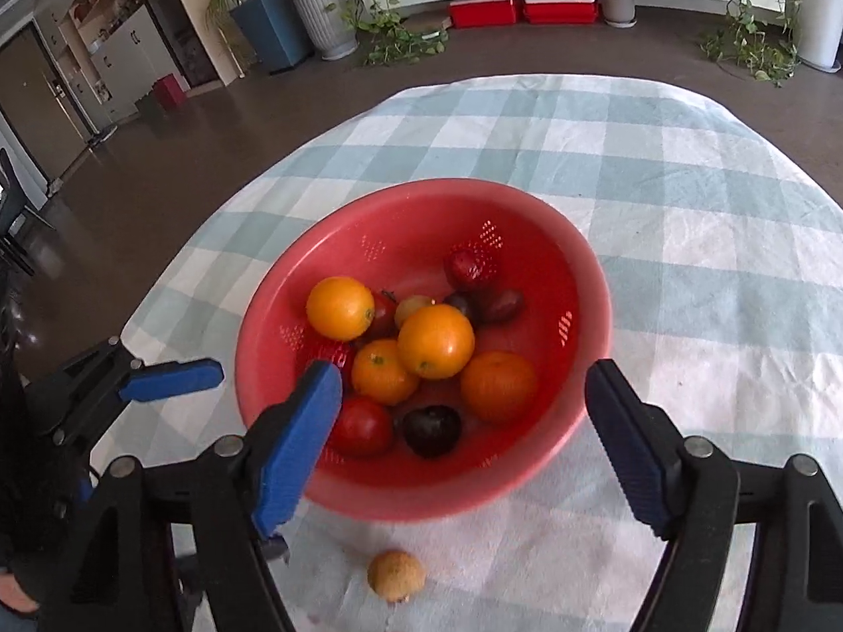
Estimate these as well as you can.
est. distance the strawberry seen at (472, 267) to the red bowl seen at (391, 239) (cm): 6
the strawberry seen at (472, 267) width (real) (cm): 3
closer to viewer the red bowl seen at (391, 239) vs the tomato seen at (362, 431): tomato
